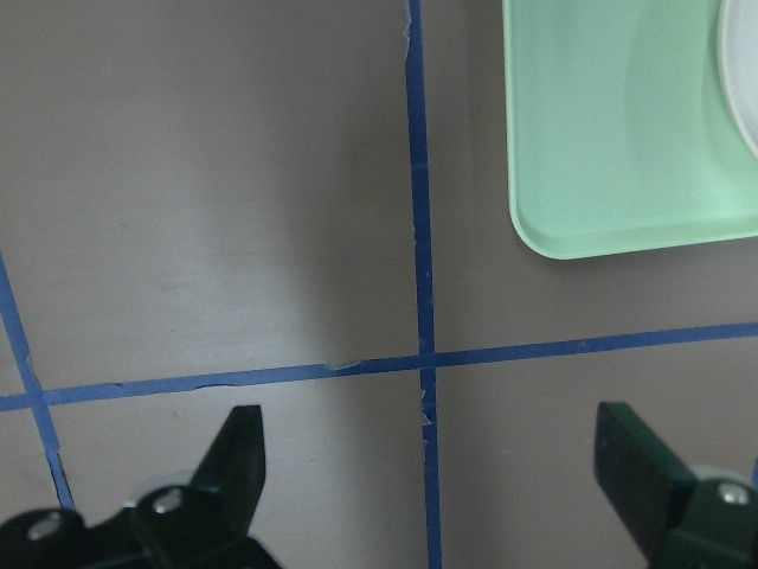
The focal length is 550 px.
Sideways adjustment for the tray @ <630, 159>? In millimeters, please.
124 millimeters right
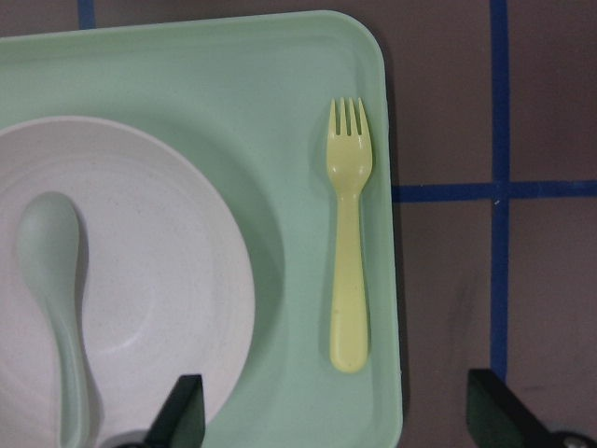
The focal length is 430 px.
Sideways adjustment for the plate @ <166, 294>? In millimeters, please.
92 millimeters left
